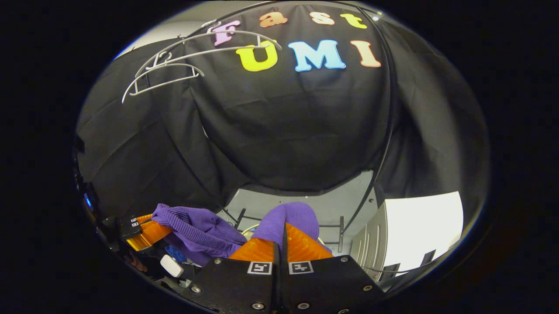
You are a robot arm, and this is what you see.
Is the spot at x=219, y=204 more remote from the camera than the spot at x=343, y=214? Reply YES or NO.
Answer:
YES
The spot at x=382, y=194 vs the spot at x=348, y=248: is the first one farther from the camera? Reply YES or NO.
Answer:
YES
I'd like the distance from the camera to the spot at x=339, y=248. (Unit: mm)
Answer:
714
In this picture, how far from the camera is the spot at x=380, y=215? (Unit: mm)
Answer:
403
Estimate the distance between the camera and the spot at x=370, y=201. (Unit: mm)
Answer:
964
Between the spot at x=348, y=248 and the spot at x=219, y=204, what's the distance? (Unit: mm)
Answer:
1160
